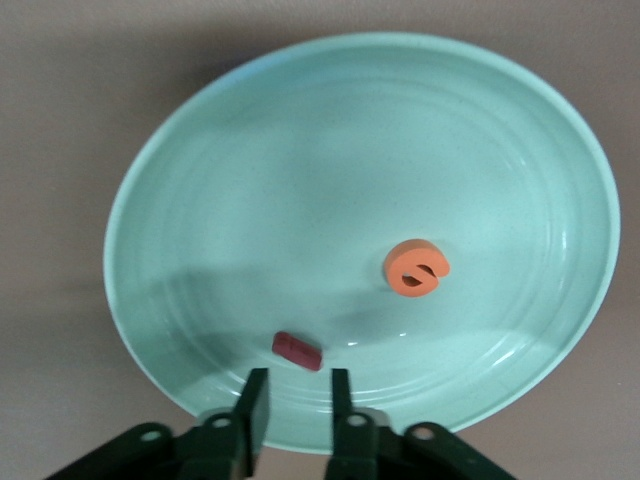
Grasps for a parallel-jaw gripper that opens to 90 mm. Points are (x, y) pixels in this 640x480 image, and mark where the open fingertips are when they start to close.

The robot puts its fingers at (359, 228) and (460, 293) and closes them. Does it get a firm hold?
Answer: No

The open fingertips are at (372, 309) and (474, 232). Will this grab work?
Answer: Yes

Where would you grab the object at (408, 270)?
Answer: [[364, 290], [464, 236]]

